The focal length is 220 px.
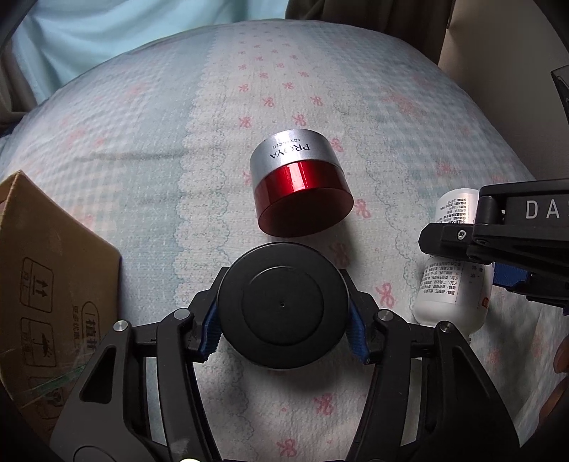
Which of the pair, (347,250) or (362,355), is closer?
(362,355)

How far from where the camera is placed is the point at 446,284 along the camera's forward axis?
0.279ft

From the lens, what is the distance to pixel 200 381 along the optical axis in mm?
91

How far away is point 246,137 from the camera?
0.546 feet

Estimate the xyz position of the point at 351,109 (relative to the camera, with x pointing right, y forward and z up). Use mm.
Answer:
(66, 189, 107)

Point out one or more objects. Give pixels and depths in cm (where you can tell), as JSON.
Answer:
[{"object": "patterned bedspread", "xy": [213, 142], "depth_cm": 16.3}, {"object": "cardboard box", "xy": [53, 281]}, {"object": "black-lidded round jar", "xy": [283, 306], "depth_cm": 7.0}]

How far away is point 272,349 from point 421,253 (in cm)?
11.6

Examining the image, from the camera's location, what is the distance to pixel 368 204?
14.3cm

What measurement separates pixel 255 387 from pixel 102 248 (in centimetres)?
12.5

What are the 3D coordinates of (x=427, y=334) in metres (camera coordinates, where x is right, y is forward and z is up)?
(0.054, 0.061, -0.044)

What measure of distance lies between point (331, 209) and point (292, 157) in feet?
0.113

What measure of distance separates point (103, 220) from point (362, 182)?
8.06 inches

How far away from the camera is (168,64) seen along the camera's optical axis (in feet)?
0.819

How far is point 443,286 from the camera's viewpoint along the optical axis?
8.6cm

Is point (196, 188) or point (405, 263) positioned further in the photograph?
point (196, 188)

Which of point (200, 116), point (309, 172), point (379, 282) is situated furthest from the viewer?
point (200, 116)

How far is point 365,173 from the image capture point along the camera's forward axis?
0.154 meters

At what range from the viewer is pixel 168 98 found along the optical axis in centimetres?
19.7
